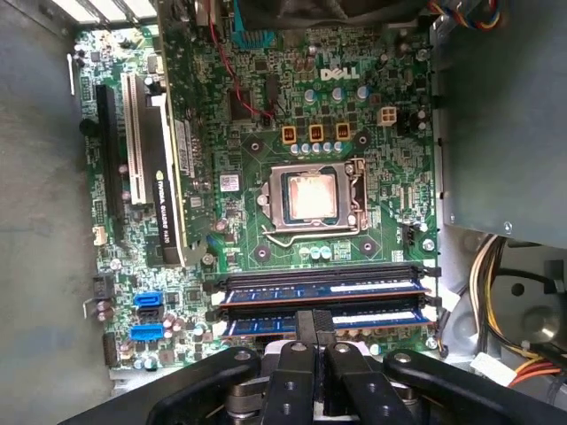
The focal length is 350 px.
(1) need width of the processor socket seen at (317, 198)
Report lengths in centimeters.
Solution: 4.6
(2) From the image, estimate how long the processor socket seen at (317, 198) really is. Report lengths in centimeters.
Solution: 7.5
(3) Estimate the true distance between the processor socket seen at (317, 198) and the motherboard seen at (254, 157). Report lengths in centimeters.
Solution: 5.3
